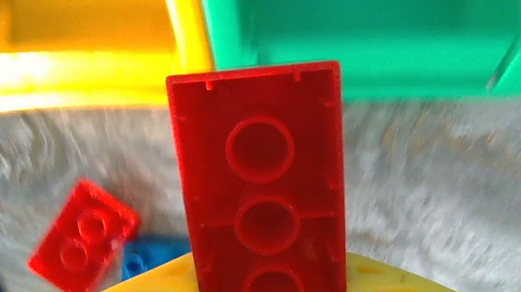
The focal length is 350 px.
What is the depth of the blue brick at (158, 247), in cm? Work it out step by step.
Real size ~ 2.9 cm
Edges: (122, 263), (179, 238)
Size in the image = sqrt((179 - 122)**2 + (263 - 238)**2) = 62 px
Distance from the camera = focal length * real size / size in the image = 350 * 2.9 / 62 = 16.4 cm
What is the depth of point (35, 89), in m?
0.138
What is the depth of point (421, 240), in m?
0.169
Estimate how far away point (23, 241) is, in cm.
18.1
